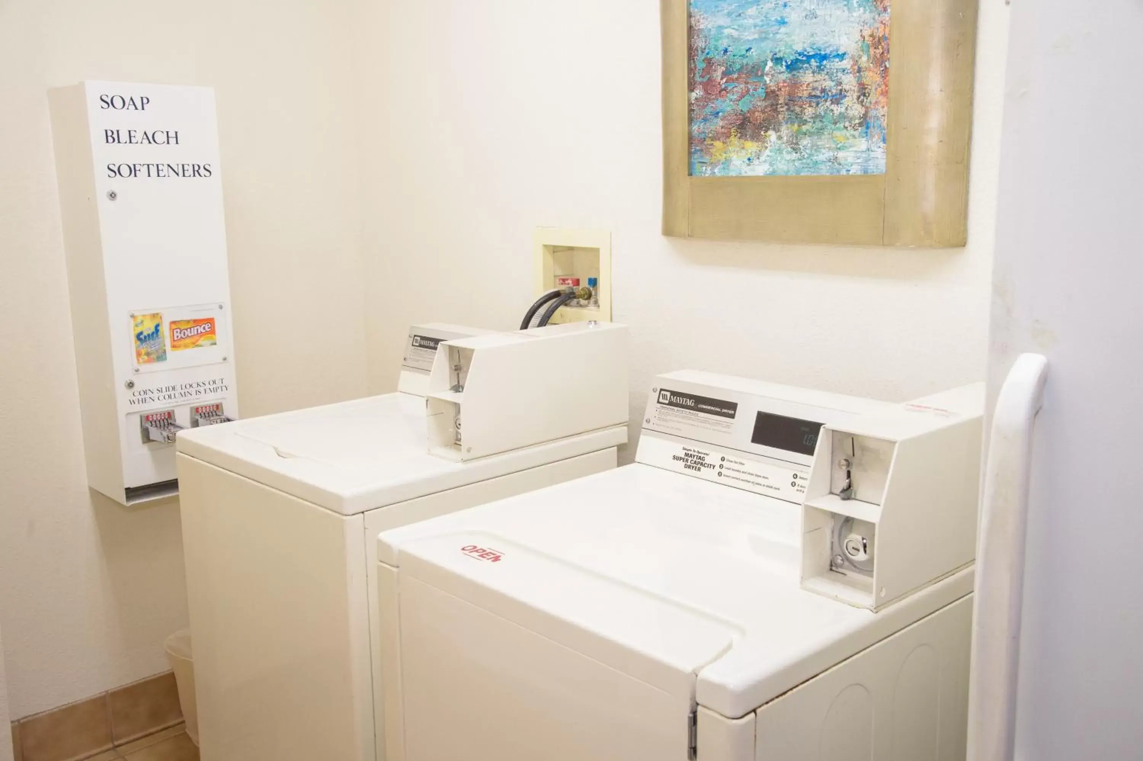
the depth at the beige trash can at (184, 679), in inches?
120.1 in
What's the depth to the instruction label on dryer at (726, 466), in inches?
92.8 in
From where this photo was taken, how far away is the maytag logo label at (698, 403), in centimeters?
241.4 cm
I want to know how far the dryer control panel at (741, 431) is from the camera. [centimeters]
234.6 cm
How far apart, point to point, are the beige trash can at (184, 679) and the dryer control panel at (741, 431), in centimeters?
134.7 cm
